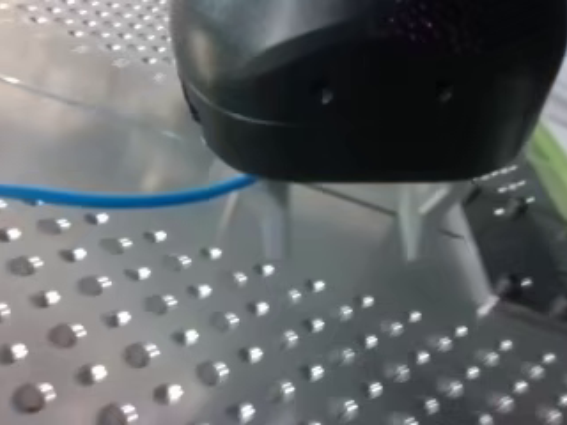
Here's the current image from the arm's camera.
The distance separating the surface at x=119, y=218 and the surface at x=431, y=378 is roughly 12 centimeters.
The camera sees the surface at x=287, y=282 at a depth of 19 centimeters.
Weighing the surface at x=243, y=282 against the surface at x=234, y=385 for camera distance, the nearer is the surface at x=234, y=385.
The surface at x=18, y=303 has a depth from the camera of 15 centimeters.
